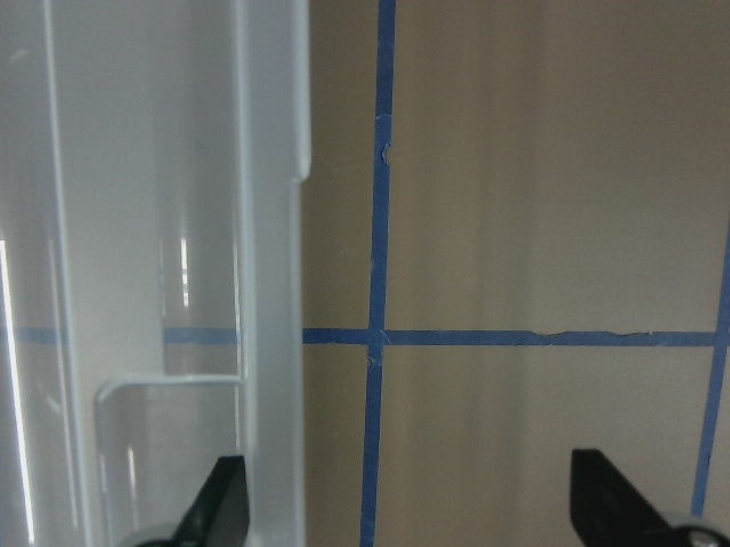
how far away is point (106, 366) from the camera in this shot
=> 32.4 centimeters.
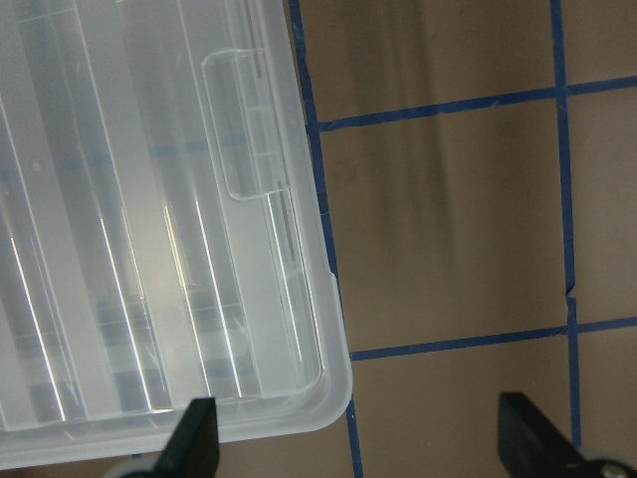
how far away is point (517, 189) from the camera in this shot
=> 45.6 centimeters.
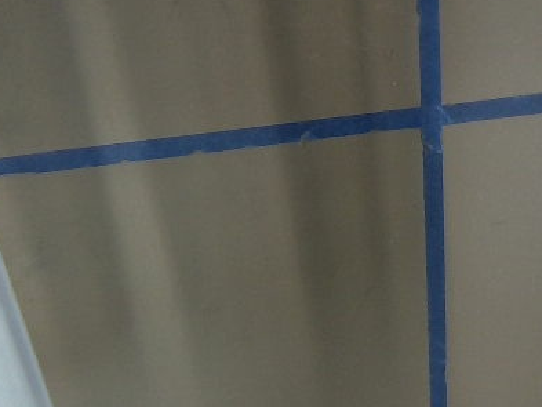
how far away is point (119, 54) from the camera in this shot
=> 29.5 centimeters.
